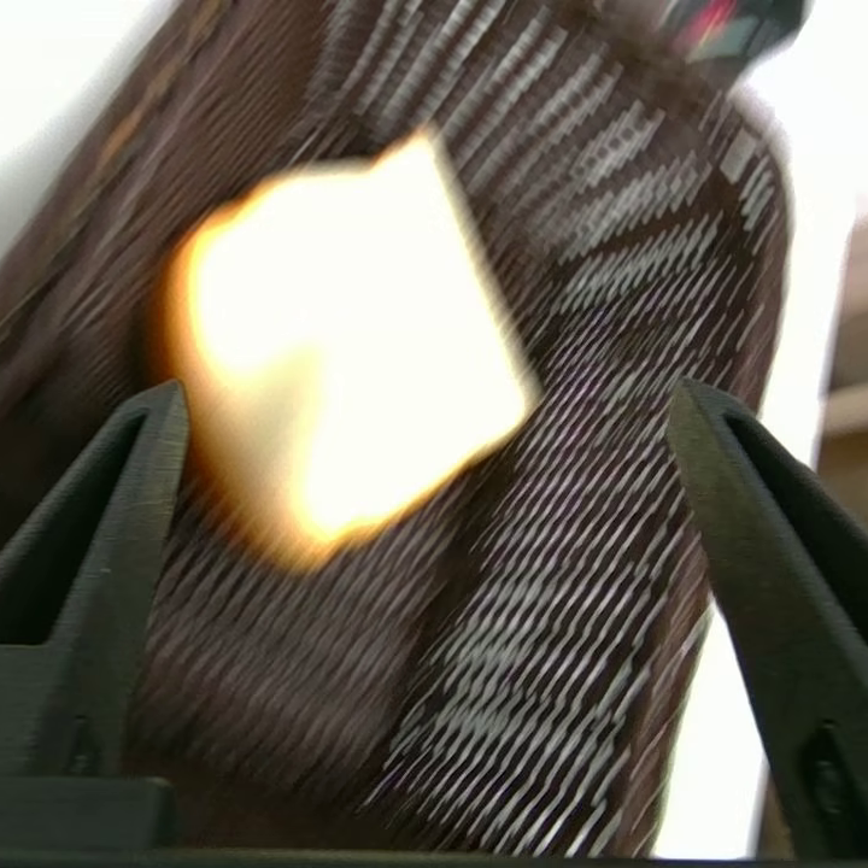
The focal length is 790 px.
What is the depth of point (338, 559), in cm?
29.1
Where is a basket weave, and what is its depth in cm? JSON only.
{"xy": [568, 579], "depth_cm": 26.4}
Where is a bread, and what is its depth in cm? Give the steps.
Pixel: (339, 351)
Edges: (267, 178), (403, 513)
Size in the image = sqrt((403 - 267)^2 + (513 - 178)^2) = 362 px
Real size: about 11.1 cm
Depth = focal length * real size / size in the image = 790 * 11.1 / 362 = 24.2 cm
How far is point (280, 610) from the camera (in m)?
0.277
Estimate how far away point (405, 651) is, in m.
0.296
